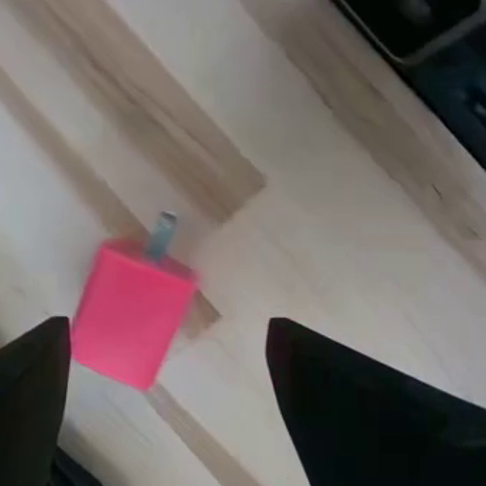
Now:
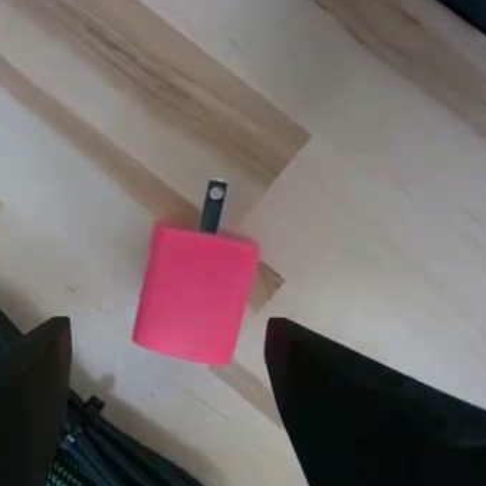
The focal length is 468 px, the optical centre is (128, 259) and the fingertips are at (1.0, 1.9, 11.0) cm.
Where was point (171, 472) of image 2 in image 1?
out of view
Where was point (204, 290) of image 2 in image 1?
[137, 314]
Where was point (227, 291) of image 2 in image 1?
[160, 318]
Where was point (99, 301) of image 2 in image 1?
[46, 305]
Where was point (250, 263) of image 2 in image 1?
[186, 295]
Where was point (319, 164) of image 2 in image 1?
[270, 212]
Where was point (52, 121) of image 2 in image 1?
[28, 125]
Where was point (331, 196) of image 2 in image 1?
[276, 244]
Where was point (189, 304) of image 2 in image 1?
[121, 325]
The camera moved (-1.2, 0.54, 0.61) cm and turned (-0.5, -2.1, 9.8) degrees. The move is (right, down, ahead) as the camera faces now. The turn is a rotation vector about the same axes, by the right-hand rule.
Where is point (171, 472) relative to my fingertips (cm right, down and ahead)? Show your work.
Match in image 1: out of view, so can't triangulate
Depth by eye ≈ 17.6 cm
Right of the camera = (x - centre x) · depth / focal length = (171 - 128) · 17.6 / 468 = 1.6 cm
Down from the camera = (y - centre y) · depth / focal length = (472 - 259) · 17.6 / 468 = 8.0 cm
Offset = (right, down, depth) - fingertips = (1.6, 8.0, 17.6) - (1.0, 1.9, 11.0) = (0.6, 6.1, 6.6) cm
Would closing now pinch that exact spot? no
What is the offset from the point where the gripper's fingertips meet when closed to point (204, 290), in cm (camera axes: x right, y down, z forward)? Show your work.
Match in image 1: (137, 314)
Lens distortion: small
Corrected for the turn = (137, 314) rotated by (0.5, 2.1, -9.8) degrees = (163, 306)
Disparity in x = 163 - 204 = -41 px
Pixels from centre = 163 - 128 = 35 px
Depth = (focal length · move right - pixels from centre · move ahead) / disparity = (468 · (-1.2) - 35 · 0.61) / (-41) = (-561.6 - 21.35) / (-41) = -582.95 / (-41) = 14.2 cm
Right of the camera = (x - centre x) · depth / focal length = (204 - 128) · 14.2 / 468 = 2.3 cm
Down from the camera = (y - centre y) · depth / focal length = (290 - 259) · 14.2 / 468 = 0.9 cm
Offset = (right, down, depth) - fingertips = (2.3, 0.9, 14.2) - (1.0, 1.9, 11.0) = (1.3, -1.0, 3.2) cm
Would closing now pinch that exact spot? no
